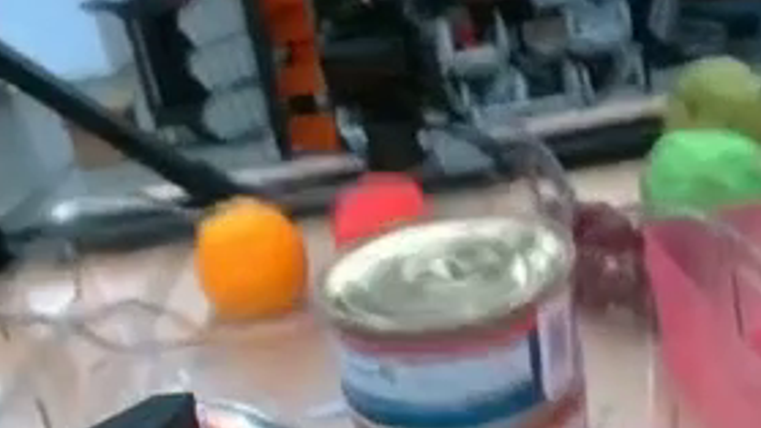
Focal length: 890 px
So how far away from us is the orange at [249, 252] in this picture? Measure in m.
0.540 meters
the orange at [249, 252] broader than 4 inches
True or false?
false
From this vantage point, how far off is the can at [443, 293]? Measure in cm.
27.6 centimeters
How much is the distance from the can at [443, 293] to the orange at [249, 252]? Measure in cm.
28.8 centimeters
